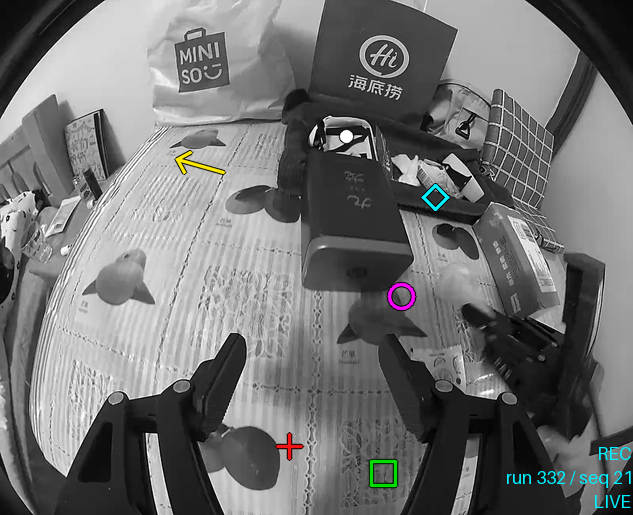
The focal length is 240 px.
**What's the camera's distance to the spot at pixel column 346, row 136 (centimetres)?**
Roughly 29.0 cm.

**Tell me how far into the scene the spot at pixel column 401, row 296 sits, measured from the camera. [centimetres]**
Roughly 22.2 cm.

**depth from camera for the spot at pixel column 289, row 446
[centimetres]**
Roughly 14.2 cm.

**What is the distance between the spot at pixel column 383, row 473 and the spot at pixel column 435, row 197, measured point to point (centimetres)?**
Roughly 29.5 cm.

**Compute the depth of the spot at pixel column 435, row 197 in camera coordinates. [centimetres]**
Roughly 26.1 cm.

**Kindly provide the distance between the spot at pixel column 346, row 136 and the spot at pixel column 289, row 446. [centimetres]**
Roughly 34.9 cm.

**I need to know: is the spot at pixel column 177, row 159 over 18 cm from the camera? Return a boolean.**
True

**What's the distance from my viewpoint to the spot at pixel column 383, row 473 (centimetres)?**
Roughly 13.7 cm.

